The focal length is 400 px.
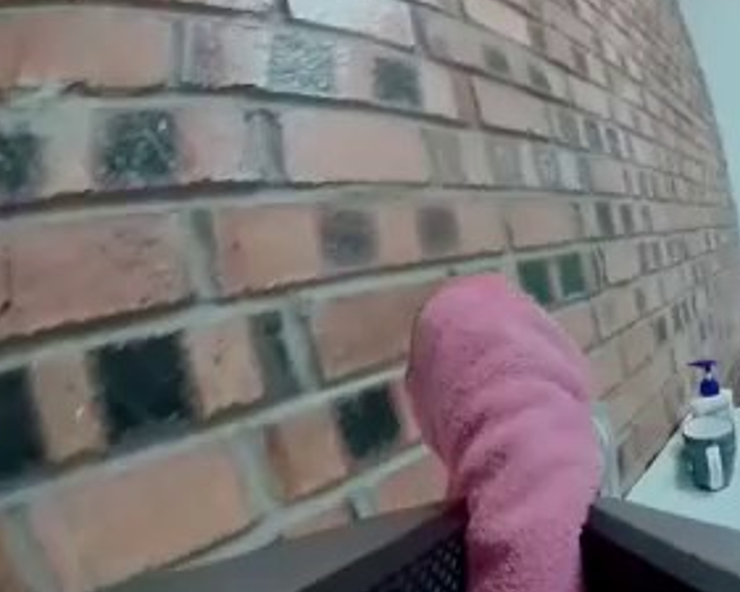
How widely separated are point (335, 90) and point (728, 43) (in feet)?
5.215

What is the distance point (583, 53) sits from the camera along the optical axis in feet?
1.577

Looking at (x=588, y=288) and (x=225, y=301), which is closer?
(x=225, y=301)

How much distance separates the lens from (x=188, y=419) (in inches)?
8.09

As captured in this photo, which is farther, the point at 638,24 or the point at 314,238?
the point at 638,24

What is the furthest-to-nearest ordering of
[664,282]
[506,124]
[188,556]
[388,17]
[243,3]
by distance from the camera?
[664,282]
[506,124]
[388,17]
[243,3]
[188,556]

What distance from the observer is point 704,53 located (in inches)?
38.28

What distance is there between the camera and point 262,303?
0.234m

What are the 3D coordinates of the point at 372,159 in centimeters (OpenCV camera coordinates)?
(-0.1, -9.6, 28.1)

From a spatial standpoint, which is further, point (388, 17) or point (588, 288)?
point (588, 288)

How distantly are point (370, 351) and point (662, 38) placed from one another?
116.8cm

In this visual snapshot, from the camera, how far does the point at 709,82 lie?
0.980m

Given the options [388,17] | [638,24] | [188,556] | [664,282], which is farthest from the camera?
[638,24]

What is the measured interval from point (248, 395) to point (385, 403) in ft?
0.286

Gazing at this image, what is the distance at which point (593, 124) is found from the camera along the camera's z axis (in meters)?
0.463

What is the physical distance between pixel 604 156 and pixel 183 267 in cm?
51.7

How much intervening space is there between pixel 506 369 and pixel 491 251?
0.816 feet

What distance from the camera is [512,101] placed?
37.2 cm

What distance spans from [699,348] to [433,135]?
2.302ft

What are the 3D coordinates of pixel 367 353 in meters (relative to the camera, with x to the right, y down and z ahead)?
(-0.002, 0.037, 0.260)

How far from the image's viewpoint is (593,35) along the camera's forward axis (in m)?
0.513

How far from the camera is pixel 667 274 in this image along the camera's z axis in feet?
1.780

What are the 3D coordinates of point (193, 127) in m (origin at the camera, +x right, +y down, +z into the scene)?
(-0.104, -0.093, 0.225)
